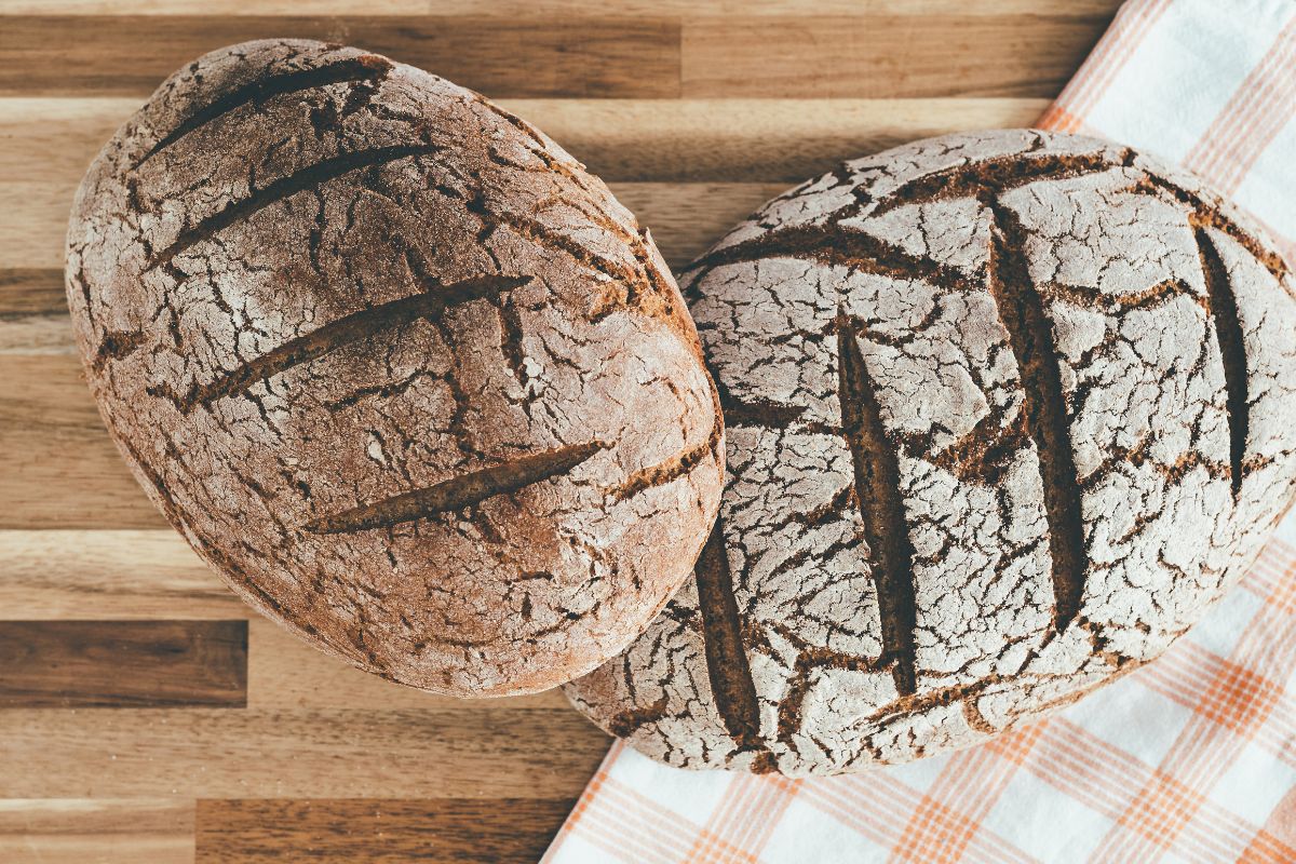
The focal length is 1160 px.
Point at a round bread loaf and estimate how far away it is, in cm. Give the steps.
Location: (393, 367)
Edges: (138, 112), (652, 616)
Apparent size = √((652 - 138)² + (616 - 112)²) = 720 px
Actual size ≈ 23.5 cm
Distance = focal length × actual size / apparent size = 1160 × 23.5 / 720 = 37.9 cm
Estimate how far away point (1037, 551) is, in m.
0.435
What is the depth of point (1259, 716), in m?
0.529
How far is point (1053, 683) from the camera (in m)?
0.459
